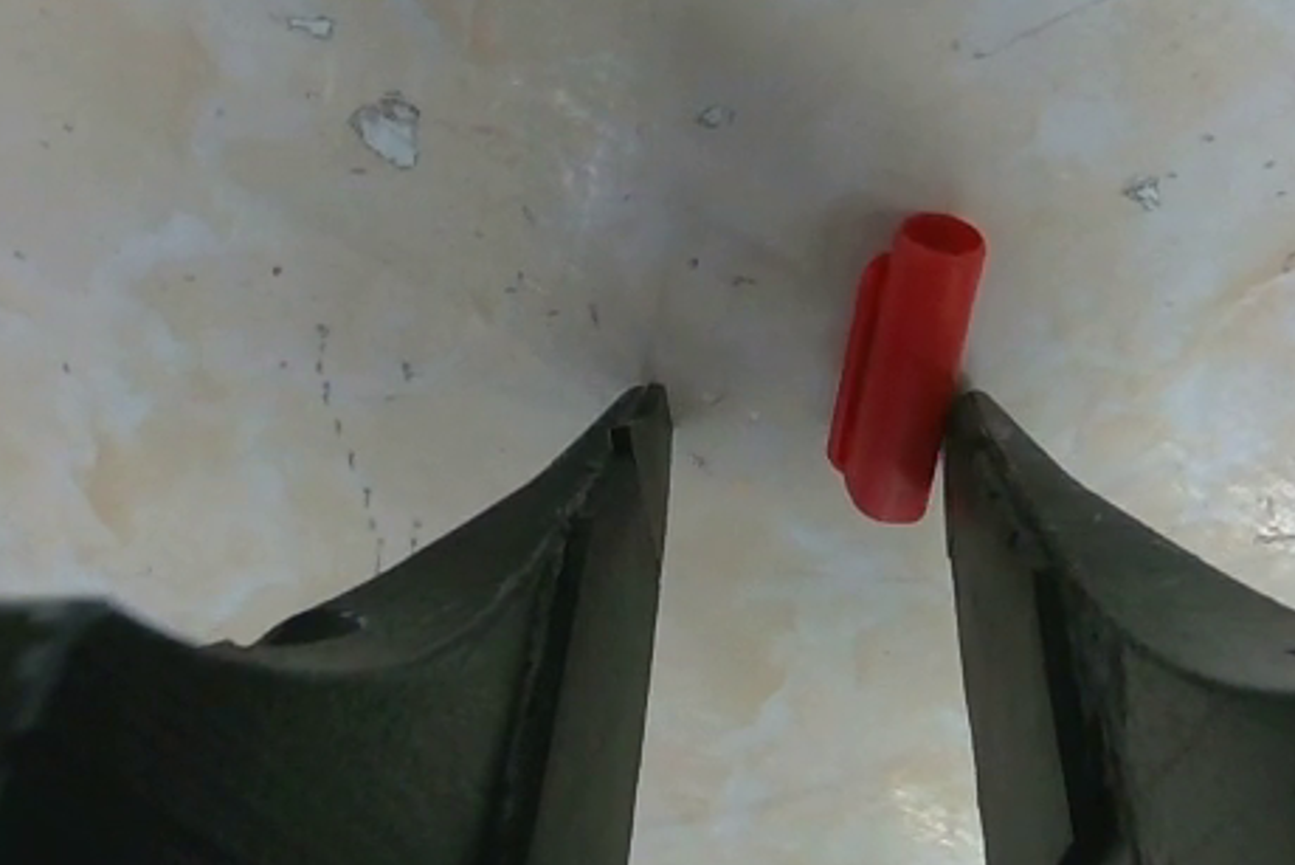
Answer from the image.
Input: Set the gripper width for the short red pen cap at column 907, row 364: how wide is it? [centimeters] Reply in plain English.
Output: I'd estimate 1.5 centimeters.
